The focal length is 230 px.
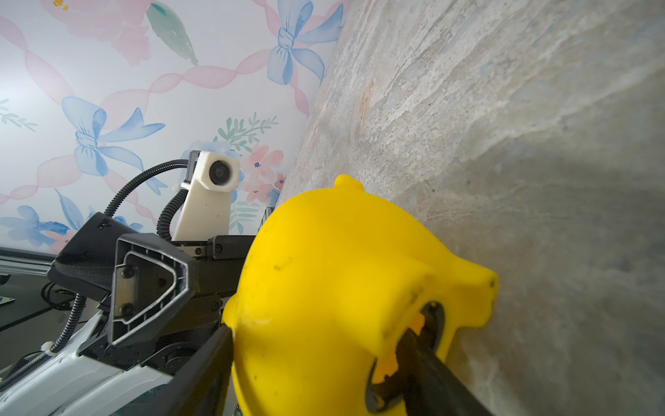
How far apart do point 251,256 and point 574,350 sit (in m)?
0.12

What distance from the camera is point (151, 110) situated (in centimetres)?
42.8

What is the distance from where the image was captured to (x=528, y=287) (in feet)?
0.30

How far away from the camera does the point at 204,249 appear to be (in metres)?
0.21

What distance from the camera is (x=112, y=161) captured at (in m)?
0.46

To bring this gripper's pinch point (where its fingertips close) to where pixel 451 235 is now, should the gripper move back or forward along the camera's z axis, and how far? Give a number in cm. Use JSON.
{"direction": "forward", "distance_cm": 3.1}

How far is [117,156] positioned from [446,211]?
1.875ft

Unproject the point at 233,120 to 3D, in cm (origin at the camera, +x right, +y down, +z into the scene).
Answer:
(-17.0, -16.5, 47.1)

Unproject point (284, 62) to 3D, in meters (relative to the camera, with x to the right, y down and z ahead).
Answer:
(-0.063, -0.257, 0.443)

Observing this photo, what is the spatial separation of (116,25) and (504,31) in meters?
0.51

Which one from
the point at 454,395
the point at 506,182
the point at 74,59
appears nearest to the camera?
the point at 454,395

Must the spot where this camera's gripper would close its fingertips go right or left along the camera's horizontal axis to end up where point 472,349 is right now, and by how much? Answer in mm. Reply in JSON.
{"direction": "right", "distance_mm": 69}

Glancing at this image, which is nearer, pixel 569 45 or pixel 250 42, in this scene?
pixel 569 45

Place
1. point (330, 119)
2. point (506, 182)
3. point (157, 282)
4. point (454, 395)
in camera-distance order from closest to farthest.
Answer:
point (454, 395)
point (506, 182)
point (157, 282)
point (330, 119)

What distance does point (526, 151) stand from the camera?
103mm

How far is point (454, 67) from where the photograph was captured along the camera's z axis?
15.1 cm

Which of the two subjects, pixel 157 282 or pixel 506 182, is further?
pixel 157 282

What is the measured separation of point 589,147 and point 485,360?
0.288 ft

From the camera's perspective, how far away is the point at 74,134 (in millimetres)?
419

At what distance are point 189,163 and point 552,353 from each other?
0.26 meters

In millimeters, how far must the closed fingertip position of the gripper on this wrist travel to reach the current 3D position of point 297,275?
34

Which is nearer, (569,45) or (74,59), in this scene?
(569,45)

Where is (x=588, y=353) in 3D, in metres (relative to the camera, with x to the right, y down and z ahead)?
(0.088, 0.044, 0.075)

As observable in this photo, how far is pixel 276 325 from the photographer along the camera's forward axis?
78 mm

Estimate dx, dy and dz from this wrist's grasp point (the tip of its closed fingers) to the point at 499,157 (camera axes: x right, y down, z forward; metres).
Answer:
(0.088, -0.073, 0.018)

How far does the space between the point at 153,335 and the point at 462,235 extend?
0.18 meters

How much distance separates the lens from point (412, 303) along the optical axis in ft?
0.22
